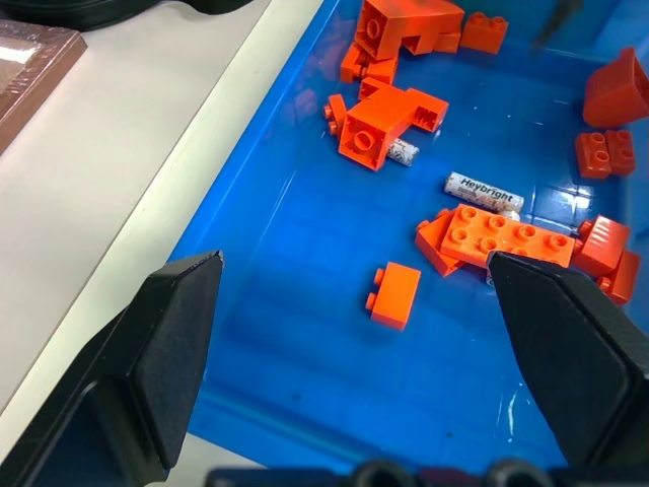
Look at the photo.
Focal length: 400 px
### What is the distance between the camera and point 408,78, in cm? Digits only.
28.8

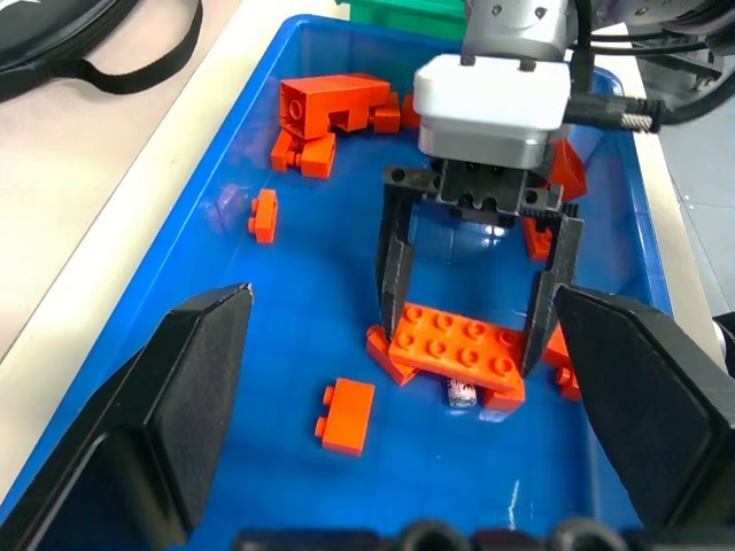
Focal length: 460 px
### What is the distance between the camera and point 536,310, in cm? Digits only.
19.5

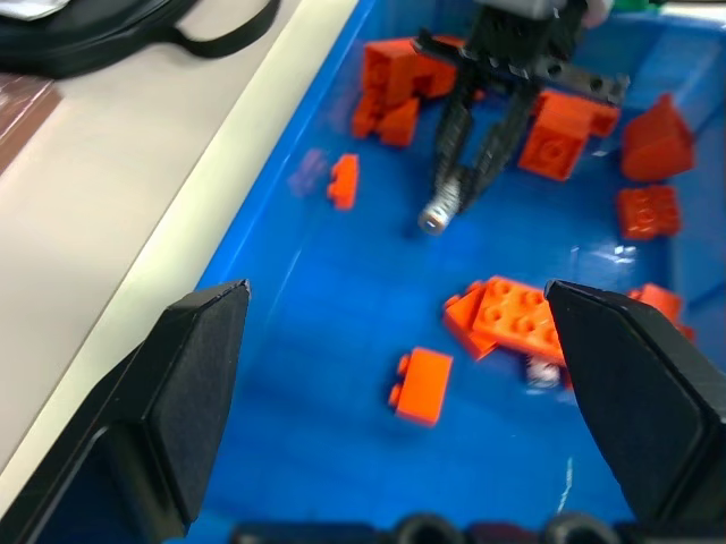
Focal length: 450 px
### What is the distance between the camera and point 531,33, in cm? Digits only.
20.5

